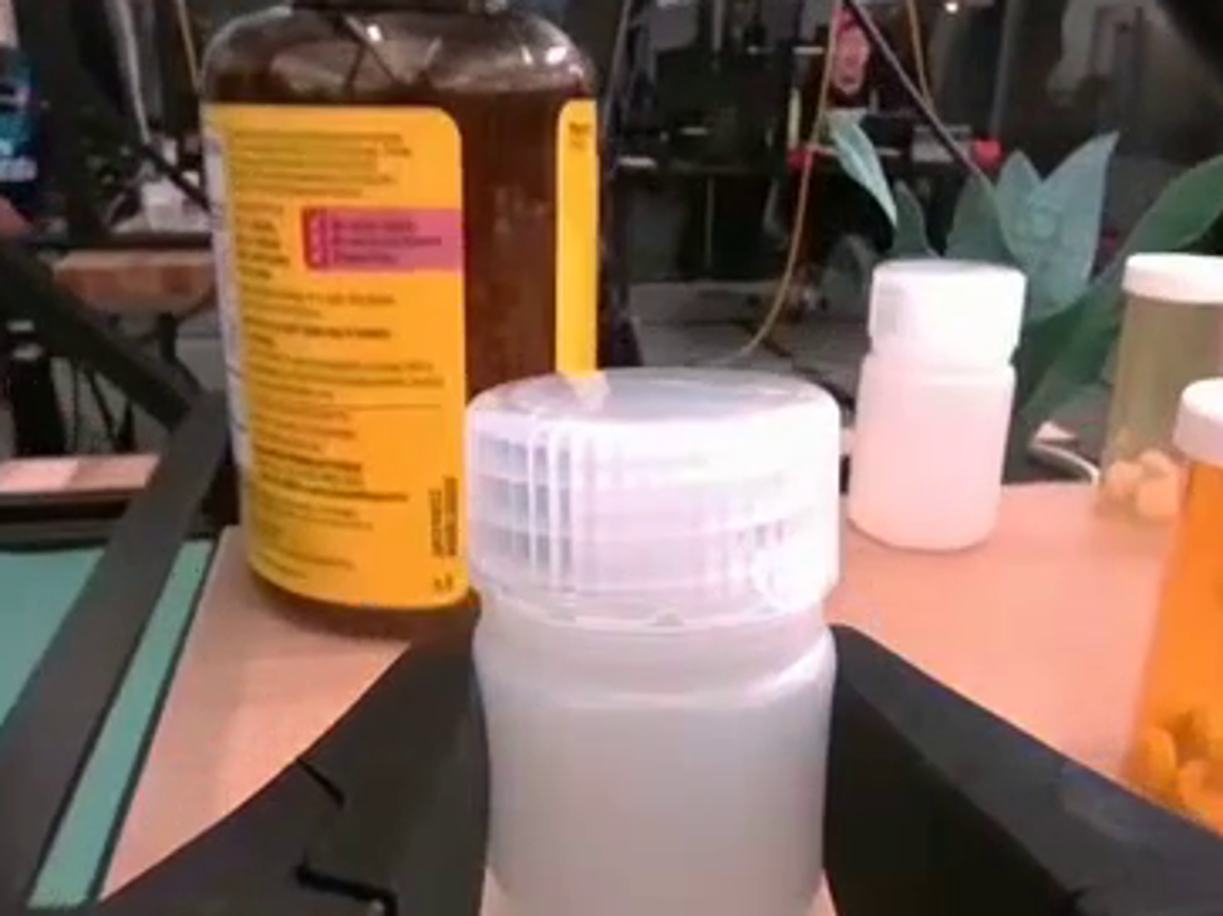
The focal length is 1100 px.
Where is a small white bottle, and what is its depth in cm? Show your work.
Pixel: (948, 304)
Opposite edges: (917, 545), (952, 261)
Size in the image = sqrt((952 - 917)**2 + (545 - 261)**2) = 286 px
Physical size ~ 6.2 cm
Distance = focal length * physical size / size in the image = 1100 * 6.2 / 286 = 23.8 cm
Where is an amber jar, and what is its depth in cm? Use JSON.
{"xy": [399, 119], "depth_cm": 16.9}
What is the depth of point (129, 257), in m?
1.487
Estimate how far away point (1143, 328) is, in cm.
24.7
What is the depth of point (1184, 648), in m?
0.148
